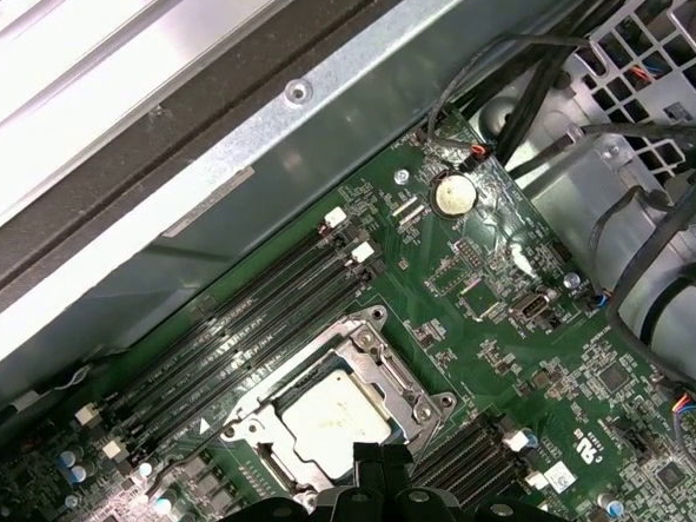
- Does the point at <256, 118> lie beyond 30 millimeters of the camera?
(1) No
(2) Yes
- 2
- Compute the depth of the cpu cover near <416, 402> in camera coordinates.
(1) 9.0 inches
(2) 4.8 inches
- 1
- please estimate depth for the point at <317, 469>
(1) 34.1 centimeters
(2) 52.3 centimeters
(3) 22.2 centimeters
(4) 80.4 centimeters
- 3
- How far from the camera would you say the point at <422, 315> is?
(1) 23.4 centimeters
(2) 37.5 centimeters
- 1
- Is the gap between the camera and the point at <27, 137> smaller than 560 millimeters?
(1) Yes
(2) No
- 1
